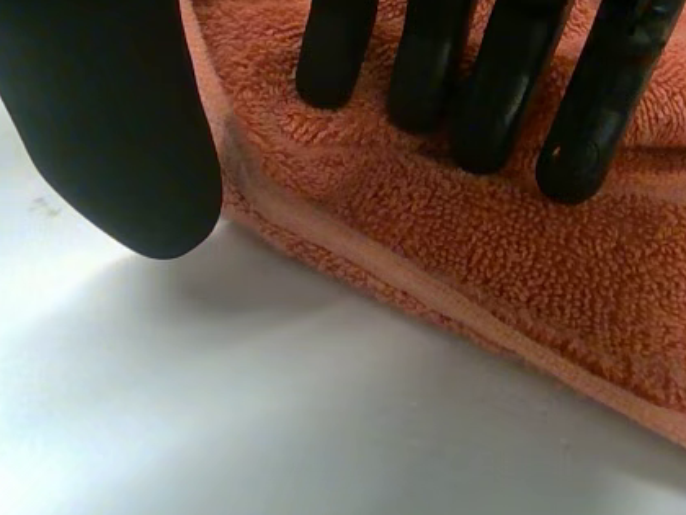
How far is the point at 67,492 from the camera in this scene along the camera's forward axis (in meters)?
0.095

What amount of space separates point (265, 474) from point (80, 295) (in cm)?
4.8

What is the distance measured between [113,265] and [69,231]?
14 mm

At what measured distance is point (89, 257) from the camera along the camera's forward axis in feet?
0.404

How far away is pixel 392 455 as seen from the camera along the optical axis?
0.104 m

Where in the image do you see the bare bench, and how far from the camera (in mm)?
(169, 448), 100 mm

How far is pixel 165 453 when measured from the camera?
0.326 feet

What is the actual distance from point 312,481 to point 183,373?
0.028 meters

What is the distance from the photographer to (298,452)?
10.1cm

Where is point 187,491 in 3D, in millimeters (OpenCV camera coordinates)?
(-22, 34, 95)

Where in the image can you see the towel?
(628, 250)

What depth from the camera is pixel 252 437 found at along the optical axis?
10.2cm

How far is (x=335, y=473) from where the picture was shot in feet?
0.324

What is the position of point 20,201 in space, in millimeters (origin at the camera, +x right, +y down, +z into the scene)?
(-66, -11, 133)

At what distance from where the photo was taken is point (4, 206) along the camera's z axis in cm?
13.1
